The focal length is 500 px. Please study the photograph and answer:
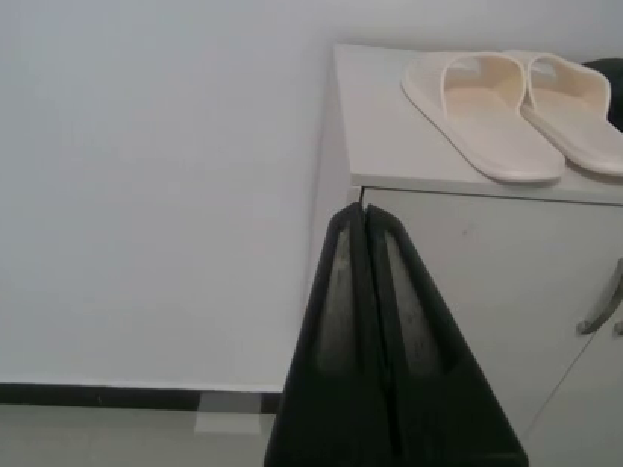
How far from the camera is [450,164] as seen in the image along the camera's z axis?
12.38 inches

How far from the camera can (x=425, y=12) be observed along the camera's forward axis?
491mm

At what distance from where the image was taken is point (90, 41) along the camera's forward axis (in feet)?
1.611

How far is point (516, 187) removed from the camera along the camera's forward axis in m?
0.305

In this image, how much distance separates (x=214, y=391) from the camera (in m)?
0.844

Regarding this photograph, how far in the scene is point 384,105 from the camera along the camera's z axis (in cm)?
37.7

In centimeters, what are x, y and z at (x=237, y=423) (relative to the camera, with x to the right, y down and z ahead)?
(-13.2, 33.6, 86.1)

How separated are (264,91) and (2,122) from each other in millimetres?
286

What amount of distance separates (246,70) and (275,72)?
0.030 m

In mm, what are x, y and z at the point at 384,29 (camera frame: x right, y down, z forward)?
(73, -206, 497)

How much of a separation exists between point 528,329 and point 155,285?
493 millimetres

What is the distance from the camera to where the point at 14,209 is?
60.4 cm

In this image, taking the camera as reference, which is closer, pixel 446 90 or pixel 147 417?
pixel 446 90

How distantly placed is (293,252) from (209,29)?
29.2 centimetres

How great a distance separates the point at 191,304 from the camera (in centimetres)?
71.4

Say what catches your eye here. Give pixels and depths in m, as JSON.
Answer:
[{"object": "cream slippers", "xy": [525, 93], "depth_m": 0.359}]

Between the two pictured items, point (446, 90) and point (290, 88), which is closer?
point (446, 90)

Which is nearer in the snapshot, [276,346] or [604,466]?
[604,466]
